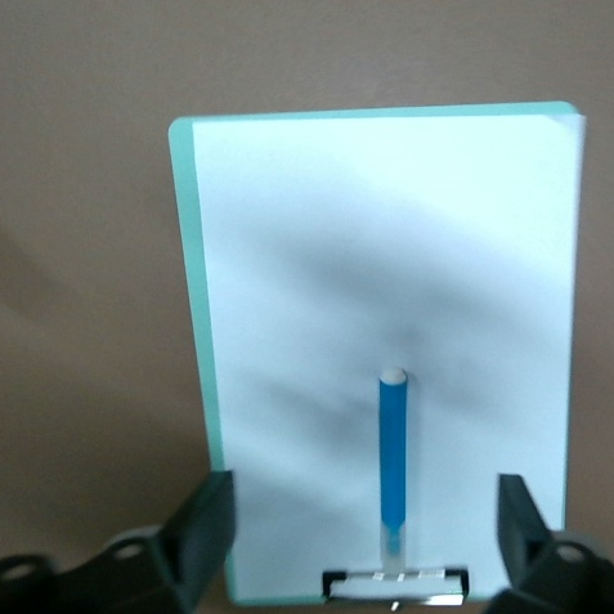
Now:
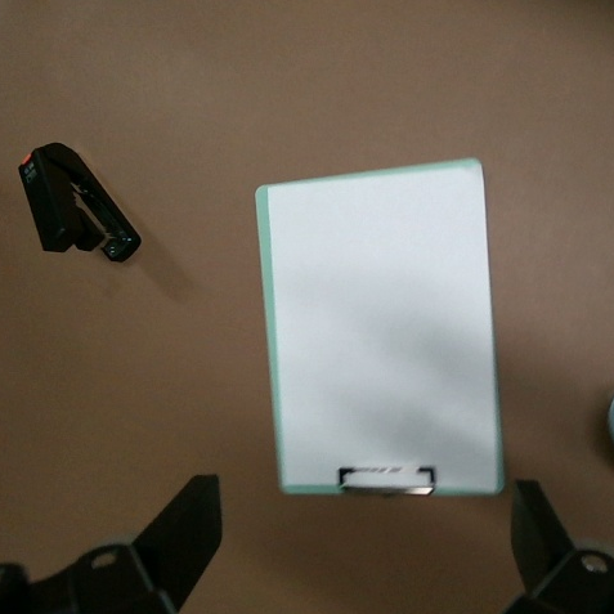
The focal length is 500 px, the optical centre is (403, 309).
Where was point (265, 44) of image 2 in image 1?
out of view
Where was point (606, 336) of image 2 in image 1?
out of view
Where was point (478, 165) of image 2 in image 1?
[573, 112]
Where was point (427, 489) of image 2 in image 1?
[456, 598]
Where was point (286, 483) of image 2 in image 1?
[240, 593]
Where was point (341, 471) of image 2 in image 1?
[327, 577]
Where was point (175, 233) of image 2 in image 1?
[14, 195]
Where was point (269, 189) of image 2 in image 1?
[196, 124]
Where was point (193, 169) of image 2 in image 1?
[40, 73]
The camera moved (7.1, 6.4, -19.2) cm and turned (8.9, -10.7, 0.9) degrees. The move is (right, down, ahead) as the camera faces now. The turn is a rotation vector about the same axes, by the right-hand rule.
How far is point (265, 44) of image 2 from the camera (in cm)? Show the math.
Same point in image 1: out of view, so can't triangulate
Depth by eye: about 48.7 cm
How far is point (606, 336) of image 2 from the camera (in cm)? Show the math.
Same point in image 1: out of view, so can't triangulate
Depth by eye: about 43.7 cm
